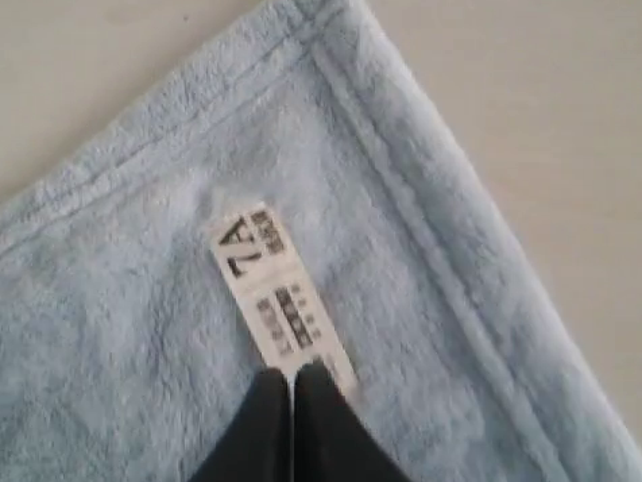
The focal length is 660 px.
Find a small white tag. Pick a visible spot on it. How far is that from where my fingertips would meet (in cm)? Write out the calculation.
Where the fingertips would meet: pixel (286, 413), depth ≈ 12.0 cm
Small white tag: pixel (259, 262), depth ≈ 17.0 cm
Ahead = object depth - fingertip depth = 17.0 - 12.0 = 5.0 cm
Right of the fingertips ≈ -0.7 cm
Down from the fingertips ≈ -2.5 cm
Distance = √(ahead² + right² + down²) = √(5.0² + (-0.7)² + (-2.5)²) = 5.6 cm
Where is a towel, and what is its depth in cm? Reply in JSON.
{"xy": [55, 367], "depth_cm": 17.6}
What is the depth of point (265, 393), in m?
0.104
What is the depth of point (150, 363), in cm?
17.2
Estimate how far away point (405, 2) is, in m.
0.181
